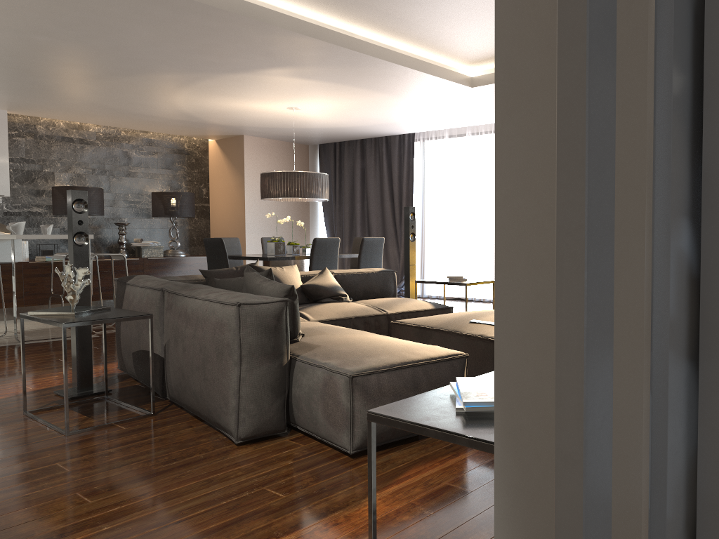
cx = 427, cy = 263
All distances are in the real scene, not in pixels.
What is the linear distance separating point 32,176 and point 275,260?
3.91m

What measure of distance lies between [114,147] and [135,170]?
16.3 inches

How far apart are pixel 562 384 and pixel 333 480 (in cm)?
214

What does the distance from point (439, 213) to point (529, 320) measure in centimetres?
856

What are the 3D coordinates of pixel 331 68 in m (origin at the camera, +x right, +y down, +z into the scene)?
(-0.87, -1.77, 5.60)

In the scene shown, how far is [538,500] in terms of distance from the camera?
3.08 ft

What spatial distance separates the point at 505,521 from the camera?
993 mm

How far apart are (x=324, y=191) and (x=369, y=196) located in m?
2.68

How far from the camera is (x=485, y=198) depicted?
9.04 meters

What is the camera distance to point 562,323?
551mm

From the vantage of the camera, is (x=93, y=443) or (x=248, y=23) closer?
(x=93, y=443)

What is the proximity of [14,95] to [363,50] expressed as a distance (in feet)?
13.7

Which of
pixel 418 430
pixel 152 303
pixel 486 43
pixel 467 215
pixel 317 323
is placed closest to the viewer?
pixel 418 430

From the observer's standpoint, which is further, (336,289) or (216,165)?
(216,165)

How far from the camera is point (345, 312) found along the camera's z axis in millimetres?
4605

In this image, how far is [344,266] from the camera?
33.2 feet

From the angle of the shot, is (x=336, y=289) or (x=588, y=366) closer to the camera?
(x=588, y=366)

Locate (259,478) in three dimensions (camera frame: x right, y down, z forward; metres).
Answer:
(-0.68, 0.87, 2.50)

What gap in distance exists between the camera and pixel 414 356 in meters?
3.00

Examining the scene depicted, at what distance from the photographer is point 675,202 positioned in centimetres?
71

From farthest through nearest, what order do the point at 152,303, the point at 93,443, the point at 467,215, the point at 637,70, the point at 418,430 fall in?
the point at 467,215, the point at 152,303, the point at 93,443, the point at 418,430, the point at 637,70

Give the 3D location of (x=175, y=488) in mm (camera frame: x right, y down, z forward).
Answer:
(-988, 879, 2416)

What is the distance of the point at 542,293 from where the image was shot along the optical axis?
920mm
